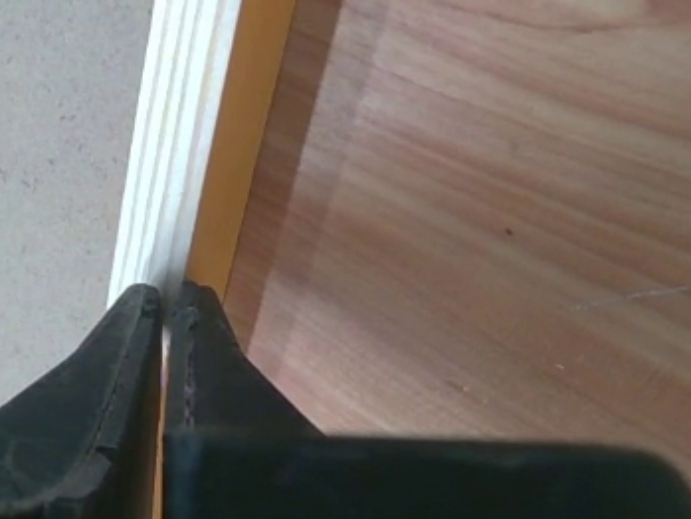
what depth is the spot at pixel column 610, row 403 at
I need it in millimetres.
approximately 143 mm
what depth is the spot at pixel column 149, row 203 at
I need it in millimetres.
approximately 148 mm
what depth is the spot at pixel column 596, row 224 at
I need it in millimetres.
approximately 132 mm
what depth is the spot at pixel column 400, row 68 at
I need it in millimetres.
approximately 133 mm
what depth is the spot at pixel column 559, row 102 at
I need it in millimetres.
approximately 126 mm
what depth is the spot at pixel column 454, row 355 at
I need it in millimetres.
approximately 151 mm
